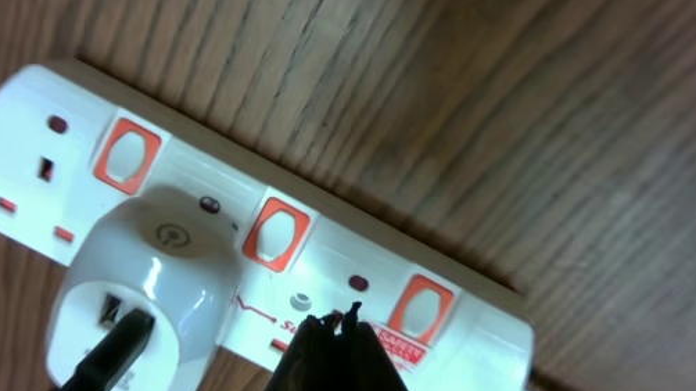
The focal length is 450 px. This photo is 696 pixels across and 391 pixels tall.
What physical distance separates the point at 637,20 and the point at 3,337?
11.94 inches

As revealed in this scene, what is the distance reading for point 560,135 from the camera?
147 mm

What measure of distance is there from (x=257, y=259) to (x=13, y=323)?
158mm

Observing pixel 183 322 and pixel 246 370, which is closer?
pixel 183 322

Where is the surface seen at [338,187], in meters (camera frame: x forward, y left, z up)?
(0.165, 0.003, 0.003)

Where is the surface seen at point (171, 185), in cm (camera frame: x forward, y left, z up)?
(14.7, 5.8, 0.4)

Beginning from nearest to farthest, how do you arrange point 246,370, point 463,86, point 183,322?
point 183,322 < point 463,86 < point 246,370

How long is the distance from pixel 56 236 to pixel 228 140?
7.1cm

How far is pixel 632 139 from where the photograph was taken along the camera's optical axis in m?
0.14

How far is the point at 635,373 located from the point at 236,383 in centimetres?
17.1

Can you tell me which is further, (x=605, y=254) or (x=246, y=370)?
(x=246, y=370)

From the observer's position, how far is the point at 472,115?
5.85 inches

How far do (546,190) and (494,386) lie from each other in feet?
0.23

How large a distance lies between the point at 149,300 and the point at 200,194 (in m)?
0.04

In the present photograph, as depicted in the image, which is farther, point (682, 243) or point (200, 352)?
point (682, 243)

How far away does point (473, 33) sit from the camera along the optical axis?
138 millimetres

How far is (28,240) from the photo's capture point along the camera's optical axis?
0.16 meters

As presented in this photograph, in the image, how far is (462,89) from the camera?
0.14 meters

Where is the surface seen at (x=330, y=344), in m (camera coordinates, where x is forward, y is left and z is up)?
(0.082, 0.003, -0.027)

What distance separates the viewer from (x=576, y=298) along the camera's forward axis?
0.559 feet

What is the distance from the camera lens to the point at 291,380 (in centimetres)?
6.7

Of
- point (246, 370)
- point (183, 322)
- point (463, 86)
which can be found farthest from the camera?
point (246, 370)

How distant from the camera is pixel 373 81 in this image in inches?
5.83
